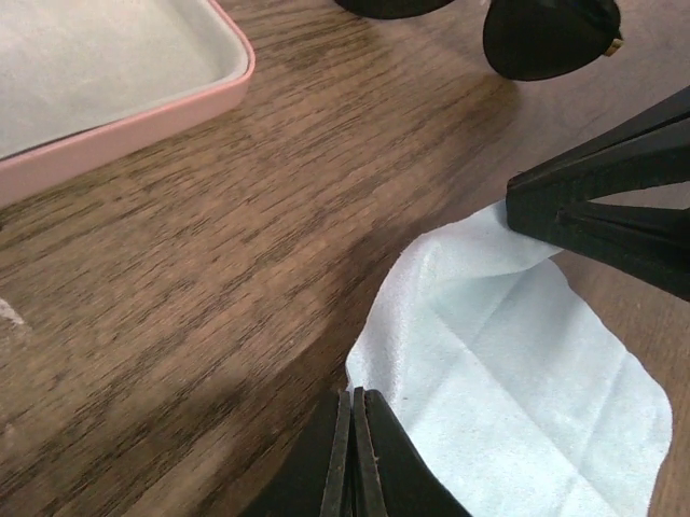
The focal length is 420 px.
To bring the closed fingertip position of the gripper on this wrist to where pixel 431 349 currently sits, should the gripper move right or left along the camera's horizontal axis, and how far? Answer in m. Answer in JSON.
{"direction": "right", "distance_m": 0.026}

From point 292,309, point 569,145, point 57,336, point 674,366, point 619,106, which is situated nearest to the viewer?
point 57,336

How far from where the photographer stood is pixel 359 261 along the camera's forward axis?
0.136m

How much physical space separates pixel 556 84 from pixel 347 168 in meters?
0.160

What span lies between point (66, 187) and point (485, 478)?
0.468 ft

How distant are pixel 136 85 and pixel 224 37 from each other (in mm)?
31

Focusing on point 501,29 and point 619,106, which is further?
point 619,106

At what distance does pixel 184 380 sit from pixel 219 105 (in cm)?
8.0

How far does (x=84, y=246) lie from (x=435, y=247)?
99 mm

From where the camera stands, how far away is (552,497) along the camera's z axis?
13.1 cm

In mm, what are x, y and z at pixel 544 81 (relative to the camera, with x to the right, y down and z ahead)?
(108, -100, 231)

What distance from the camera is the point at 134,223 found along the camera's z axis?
0.112 meters

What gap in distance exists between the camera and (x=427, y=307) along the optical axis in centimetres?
13.9

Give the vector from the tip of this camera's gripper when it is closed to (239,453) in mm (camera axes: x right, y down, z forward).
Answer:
(-27, 12, 6)

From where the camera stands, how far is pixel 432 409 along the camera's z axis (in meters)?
0.127

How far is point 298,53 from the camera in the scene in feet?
0.529

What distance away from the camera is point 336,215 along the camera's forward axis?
0.459 ft

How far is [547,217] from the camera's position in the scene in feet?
0.444

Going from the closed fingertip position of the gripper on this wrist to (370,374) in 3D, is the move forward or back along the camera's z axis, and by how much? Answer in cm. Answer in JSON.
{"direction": "forward", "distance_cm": 2.5}

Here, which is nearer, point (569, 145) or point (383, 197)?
point (383, 197)

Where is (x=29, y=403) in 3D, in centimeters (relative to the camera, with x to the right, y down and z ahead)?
(-6.8, 3.0, 8.9)

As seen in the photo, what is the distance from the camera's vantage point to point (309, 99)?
0.155 m

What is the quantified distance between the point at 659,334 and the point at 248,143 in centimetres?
19.3

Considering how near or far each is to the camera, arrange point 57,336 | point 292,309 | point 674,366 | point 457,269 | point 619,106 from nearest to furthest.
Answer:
point 57,336, point 292,309, point 457,269, point 674,366, point 619,106

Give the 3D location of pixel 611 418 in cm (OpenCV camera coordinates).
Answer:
(9.6, 5.7, 15.3)

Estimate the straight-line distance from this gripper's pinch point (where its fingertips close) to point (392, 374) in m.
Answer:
0.027
